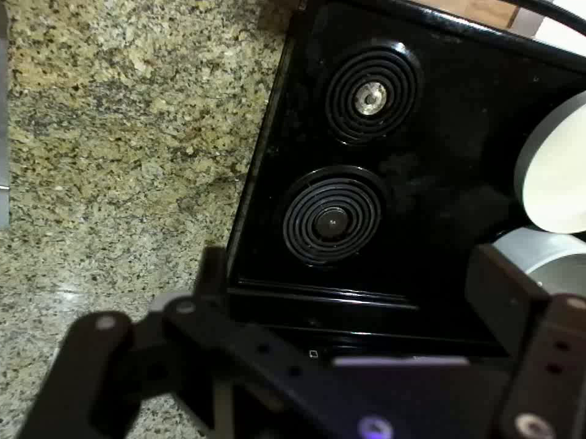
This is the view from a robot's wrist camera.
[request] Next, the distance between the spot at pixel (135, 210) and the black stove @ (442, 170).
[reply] The actual distance between the spot at pixel (135, 210) and the black stove @ (442, 170) is close to 56.0 centimeters.
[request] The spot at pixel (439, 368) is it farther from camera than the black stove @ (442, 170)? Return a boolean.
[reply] False
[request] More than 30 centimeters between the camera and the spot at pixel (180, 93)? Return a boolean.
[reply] True
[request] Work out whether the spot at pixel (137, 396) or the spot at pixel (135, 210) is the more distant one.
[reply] Comparing the spot at pixel (135, 210) and the spot at pixel (137, 396), the more distant object is the spot at pixel (135, 210).
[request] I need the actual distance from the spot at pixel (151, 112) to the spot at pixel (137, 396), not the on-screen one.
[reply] The straight-line distance between the spot at pixel (151, 112) and the spot at pixel (137, 396) is 66.4 centimeters.
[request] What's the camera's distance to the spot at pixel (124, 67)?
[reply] The distance between the lens and the spot at pixel (124, 67) is 66.7 centimeters.
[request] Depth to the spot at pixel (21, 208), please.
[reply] The spot at pixel (21, 208) has a depth from the camera of 75.9 centimeters.
